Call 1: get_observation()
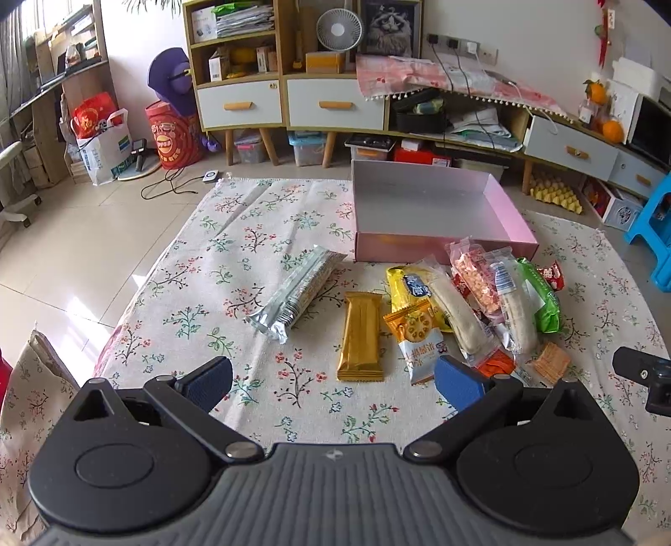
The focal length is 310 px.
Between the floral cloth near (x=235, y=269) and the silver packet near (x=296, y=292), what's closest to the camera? the silver packet
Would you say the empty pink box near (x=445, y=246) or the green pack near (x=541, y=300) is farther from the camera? the empty pink box
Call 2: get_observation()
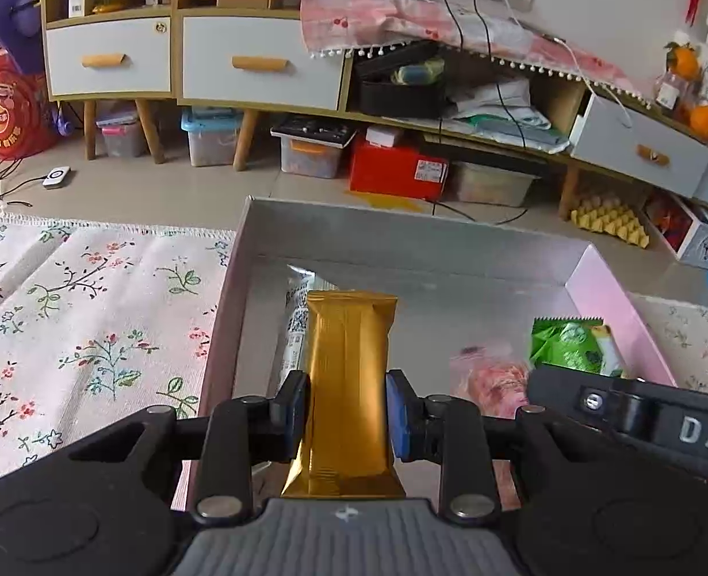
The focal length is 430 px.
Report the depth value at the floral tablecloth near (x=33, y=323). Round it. 21 centimeters
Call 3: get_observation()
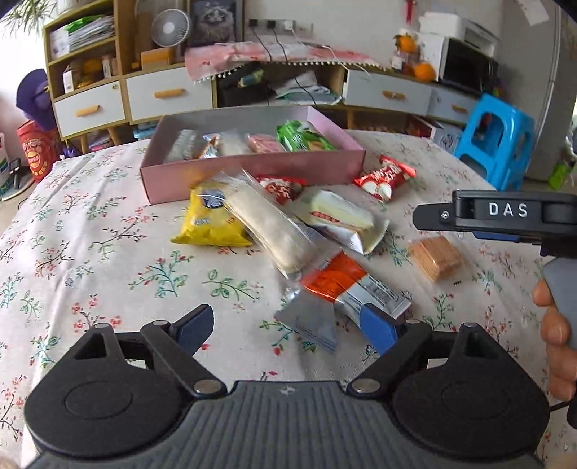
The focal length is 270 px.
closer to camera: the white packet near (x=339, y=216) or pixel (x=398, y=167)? the white packet near (x=339, y=216)
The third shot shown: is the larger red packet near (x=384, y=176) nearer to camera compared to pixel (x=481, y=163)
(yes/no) yes
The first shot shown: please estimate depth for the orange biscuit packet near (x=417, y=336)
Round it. 28 centimeters
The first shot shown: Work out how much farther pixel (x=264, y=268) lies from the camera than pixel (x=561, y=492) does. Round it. 34 centimeters
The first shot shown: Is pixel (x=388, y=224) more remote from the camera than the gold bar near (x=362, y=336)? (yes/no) yes
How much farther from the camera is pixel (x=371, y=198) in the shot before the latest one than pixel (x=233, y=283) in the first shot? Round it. 64 centimeters
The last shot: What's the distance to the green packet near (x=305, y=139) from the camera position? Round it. 31 centimeters
